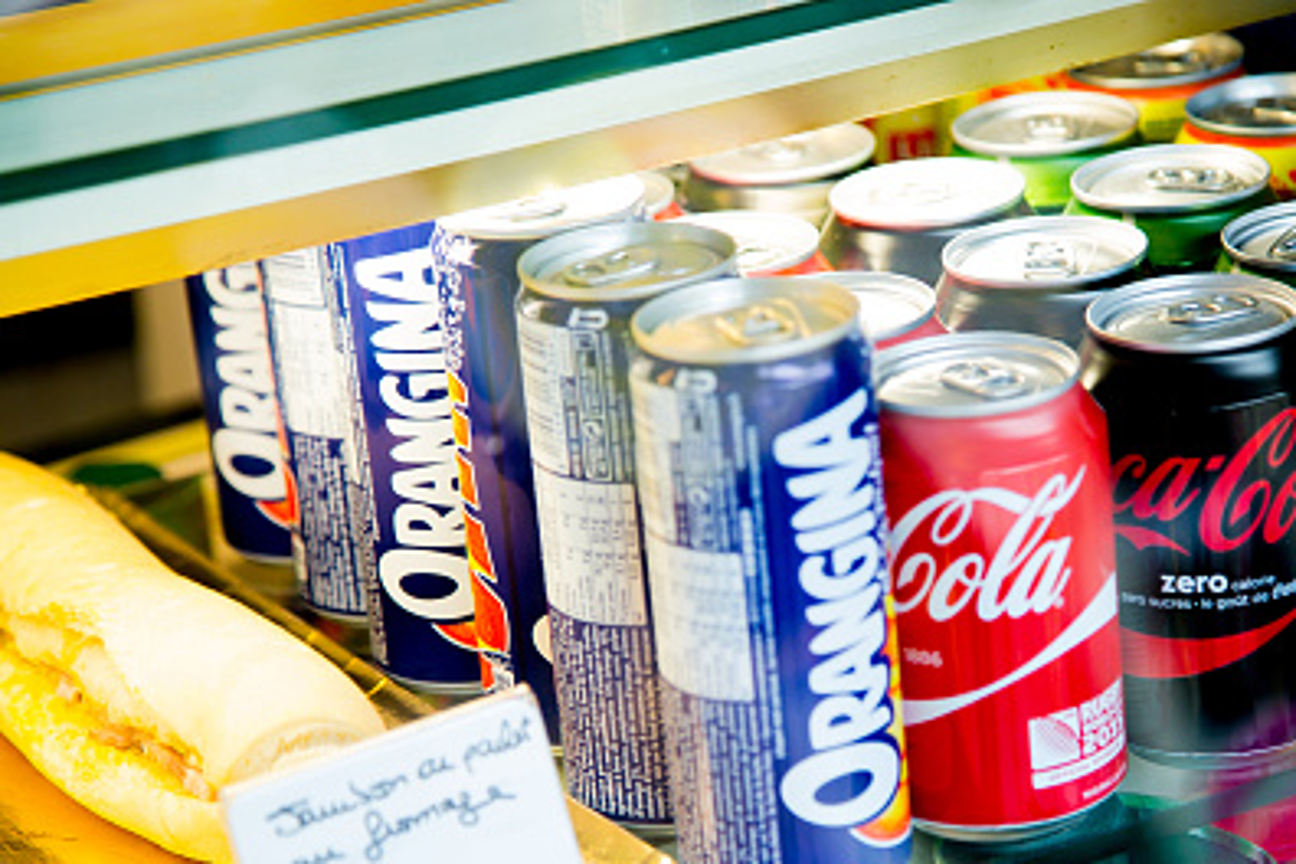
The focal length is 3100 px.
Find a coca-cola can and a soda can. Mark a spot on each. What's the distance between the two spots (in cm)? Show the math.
Coca-cola can: pixel (1003, 580), depth ≈ 77.3 cm
Soda can: pixel (770, 587), depth ≈ 73.6 cm
Gap in the image plane ≈ 5.7 cm
Depth gap = 77.3 − 73.6 = 3.7 cm
Straight-line distance = √(gap in the image plane² + depth gap²) = √(5.7² + 3.7²) = 6.8 cm
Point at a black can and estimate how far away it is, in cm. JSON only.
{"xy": [1222, 512], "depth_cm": 80.1}
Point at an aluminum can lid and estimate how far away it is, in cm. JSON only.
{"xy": [1196, 312], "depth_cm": 82.5}
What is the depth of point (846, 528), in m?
0.740
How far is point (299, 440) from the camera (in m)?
0.927
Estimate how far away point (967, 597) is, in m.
0.774
